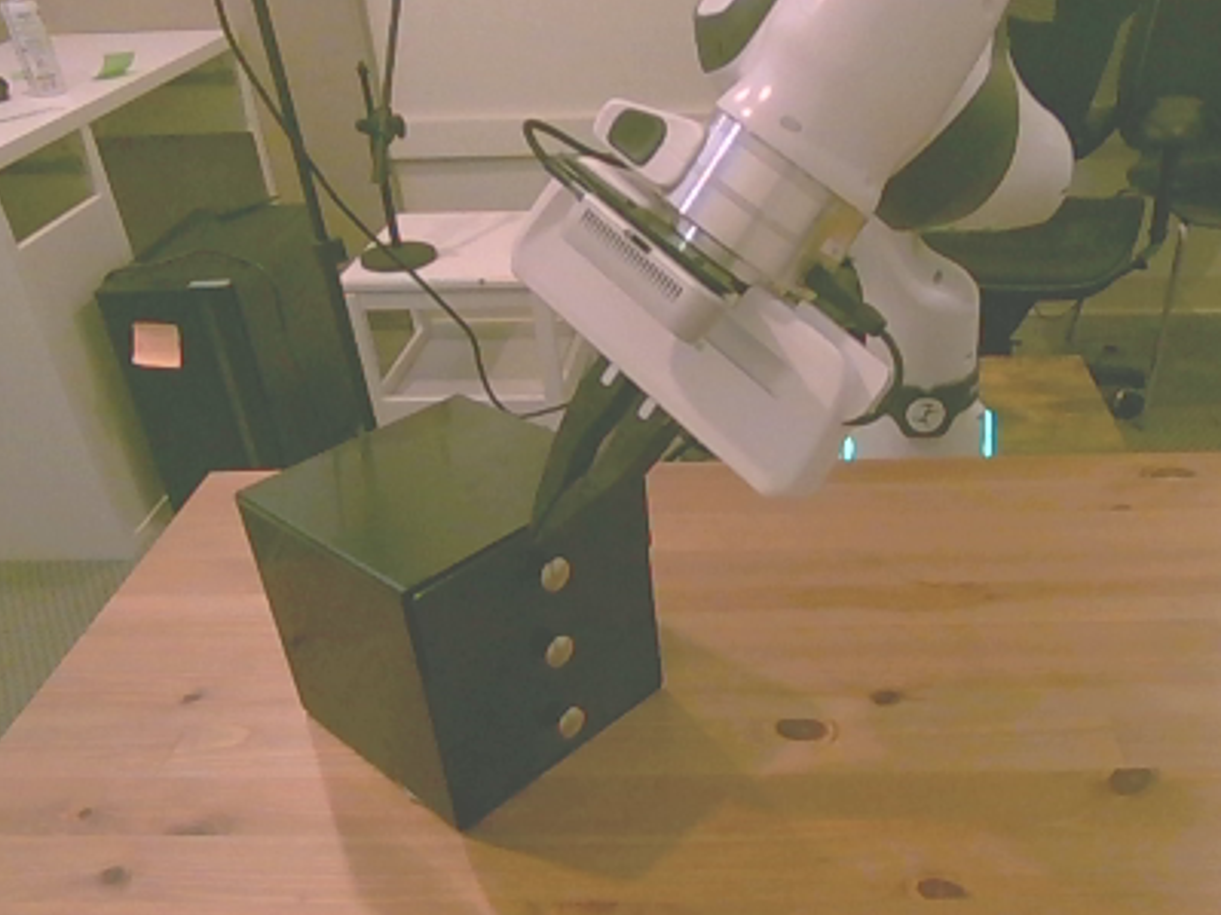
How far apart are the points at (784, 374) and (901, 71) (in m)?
0.134
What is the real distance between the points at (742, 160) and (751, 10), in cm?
8.1
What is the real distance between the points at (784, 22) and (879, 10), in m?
0.043
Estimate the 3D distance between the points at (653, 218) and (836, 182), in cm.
9.2
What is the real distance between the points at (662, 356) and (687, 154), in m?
0.091
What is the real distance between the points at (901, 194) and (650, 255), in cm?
14.4
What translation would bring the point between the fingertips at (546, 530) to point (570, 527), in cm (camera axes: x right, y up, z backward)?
1.3, 0.1, 0.4
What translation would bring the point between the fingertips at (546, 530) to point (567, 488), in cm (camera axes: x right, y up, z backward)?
1.4, 2.1, 1.9
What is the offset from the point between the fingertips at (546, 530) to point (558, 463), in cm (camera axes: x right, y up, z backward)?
0.9, 3.3, 1.7
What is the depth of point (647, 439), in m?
0.571
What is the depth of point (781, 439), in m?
0.528
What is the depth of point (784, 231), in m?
0.513
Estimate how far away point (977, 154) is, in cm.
60.2
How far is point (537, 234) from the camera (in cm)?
58.6
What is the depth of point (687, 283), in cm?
55.2
